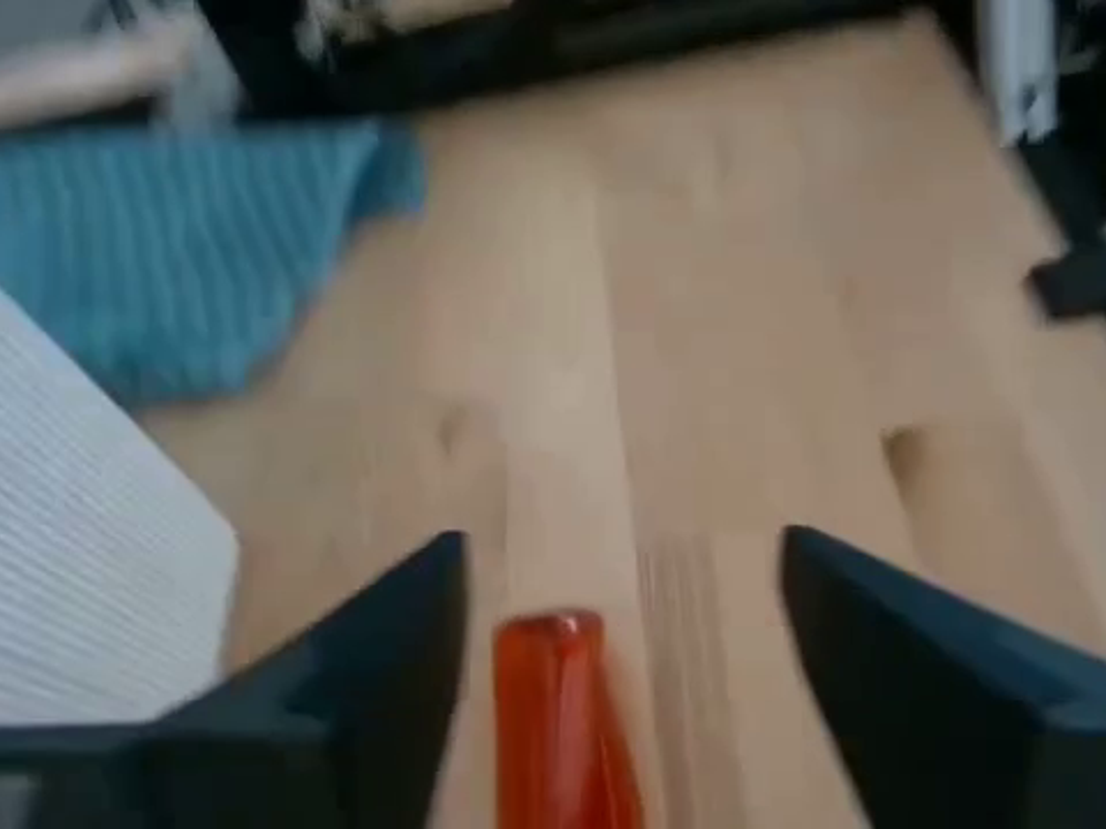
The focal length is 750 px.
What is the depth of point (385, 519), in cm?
29.7
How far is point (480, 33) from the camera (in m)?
0.415
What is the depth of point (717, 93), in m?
0.382
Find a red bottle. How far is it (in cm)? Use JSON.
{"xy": [556, 715], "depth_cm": 22.0}
